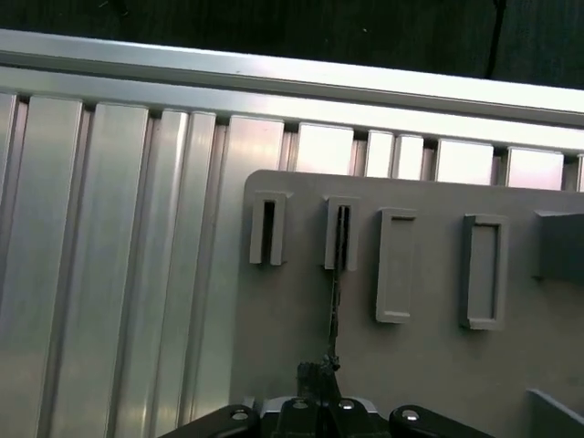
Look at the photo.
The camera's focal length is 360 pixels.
Prompt: Could you estimate how far the grey tray @ x=429, y=366 is from the camera, in centimetres? Leave out the unit.
Response: 19.3

Prompt: In the actual world, the grey tray @ x=429, y=366 is how far from the surface at x=43, y=126, in centimetres? Leave out the unit.
Response: 25.5

Prompt: Estimate how far the upright slotted post @ x=339, y=234 lies from the surface at x=50, y=185 in the physical scene. Answer in centimetres. Leave out the unit.
Response: 16.6

Prompt: What is the depth value of the surface at x=329, y=301, in centimetres? Leave out the unit.
Response: 19.5

Prompt: Guess how far the upright slotted post @ x=339, y=234 is from the lens. Answer in centimetres. Leave out the unit.
Response: 17.4

Prompt: What depth does the camera see the surface at x=70, y=202 at, in centimetres? Leave out the unit.
Response: 20.5

